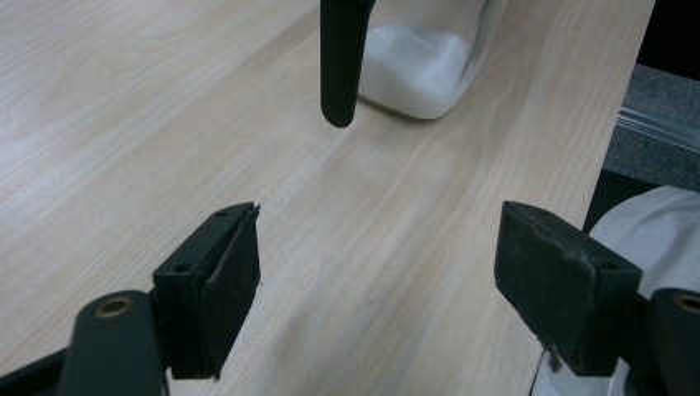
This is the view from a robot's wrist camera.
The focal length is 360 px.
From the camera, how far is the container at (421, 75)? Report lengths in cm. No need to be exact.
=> 20 centimeters
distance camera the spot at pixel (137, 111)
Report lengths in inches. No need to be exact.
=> 7 inches
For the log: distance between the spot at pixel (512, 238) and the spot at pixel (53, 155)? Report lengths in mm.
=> 200 millimeters
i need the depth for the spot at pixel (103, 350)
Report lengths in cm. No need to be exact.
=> 5 centimeters
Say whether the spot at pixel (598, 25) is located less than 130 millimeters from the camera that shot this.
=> No
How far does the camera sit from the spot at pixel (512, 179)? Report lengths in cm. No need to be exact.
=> 17 centimeters
